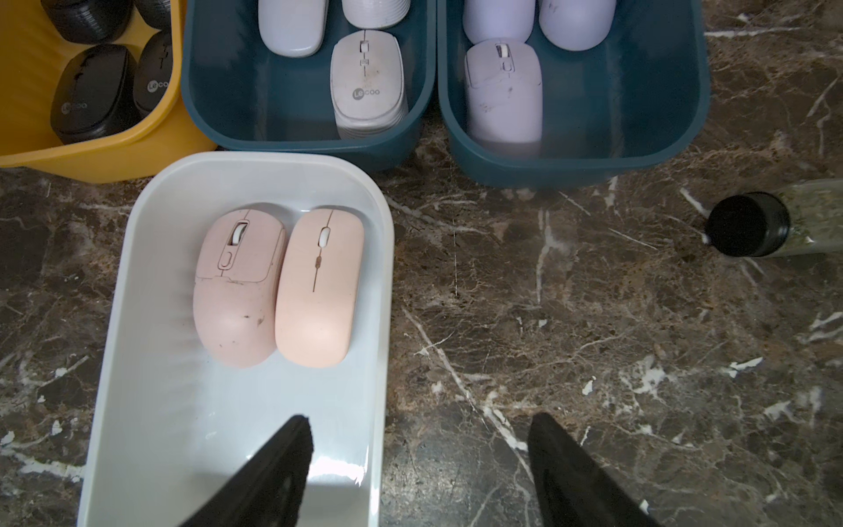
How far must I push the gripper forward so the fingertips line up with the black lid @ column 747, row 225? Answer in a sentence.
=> That'd be 5.2 inches.
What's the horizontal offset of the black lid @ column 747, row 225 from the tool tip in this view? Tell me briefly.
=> From here, 8.8 inches to the right.
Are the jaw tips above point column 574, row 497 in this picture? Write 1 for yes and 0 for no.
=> 1.
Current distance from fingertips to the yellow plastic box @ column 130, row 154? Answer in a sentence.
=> The gap is 10.1 inches.
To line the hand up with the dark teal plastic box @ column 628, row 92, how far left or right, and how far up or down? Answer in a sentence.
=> I'd say 6.5 inches to the right and 3.8 inches up.
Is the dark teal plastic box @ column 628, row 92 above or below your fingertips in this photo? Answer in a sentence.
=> In the photo, the dark teal plastic box @ column 628, row 92 is above the fingertips.
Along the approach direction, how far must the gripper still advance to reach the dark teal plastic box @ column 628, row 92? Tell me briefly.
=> About 8.1 inches along the axis.
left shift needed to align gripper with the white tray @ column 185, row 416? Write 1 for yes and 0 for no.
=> 1
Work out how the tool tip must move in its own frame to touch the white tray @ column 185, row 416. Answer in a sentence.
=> The hand-frame displacement from the fingertips to the white tray @ column 185, row 416 is 6.8 inches to the left, 4.0 inches down and 3.2 inches forward.
